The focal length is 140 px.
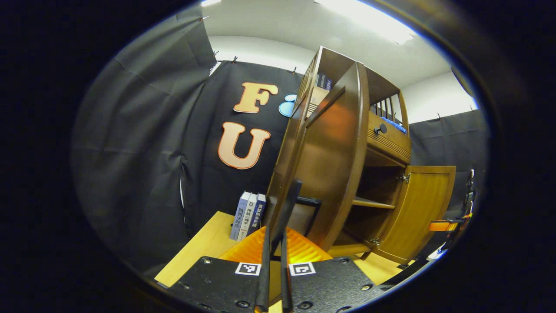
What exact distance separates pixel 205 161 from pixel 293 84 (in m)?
0.965

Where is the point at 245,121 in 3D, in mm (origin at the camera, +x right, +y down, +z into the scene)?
(-219, -289, 898)

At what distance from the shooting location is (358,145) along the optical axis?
130mm

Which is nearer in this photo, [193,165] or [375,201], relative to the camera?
[375,201]

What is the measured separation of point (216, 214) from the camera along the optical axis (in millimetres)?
720

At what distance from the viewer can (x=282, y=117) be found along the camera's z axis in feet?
3.008

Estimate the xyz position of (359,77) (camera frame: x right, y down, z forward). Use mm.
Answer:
(112, -127, 133)

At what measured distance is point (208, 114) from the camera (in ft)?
2.919

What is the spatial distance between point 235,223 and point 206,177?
53.5cm

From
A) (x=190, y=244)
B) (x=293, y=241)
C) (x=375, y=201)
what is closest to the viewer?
(x=293, y=241)

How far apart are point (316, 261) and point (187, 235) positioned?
46.77 inches

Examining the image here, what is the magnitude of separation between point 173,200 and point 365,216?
1.214m

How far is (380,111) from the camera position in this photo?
28.17 inches

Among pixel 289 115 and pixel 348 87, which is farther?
pixel 289 115

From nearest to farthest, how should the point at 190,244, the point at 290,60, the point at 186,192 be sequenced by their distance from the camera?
the point at 190,244 < the point at 186,192 < the point at 290,60

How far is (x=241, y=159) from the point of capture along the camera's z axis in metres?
0.882

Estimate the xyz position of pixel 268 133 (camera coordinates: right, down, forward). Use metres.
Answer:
(-0.059, -0.193, 0.889)

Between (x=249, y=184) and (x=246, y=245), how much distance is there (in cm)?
81.3

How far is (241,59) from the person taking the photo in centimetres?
96.0

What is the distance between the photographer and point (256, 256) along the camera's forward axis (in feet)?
0.246

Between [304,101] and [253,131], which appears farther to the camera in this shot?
[253,131]

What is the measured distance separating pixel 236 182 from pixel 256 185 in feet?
0.464

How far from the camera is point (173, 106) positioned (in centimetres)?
60.2
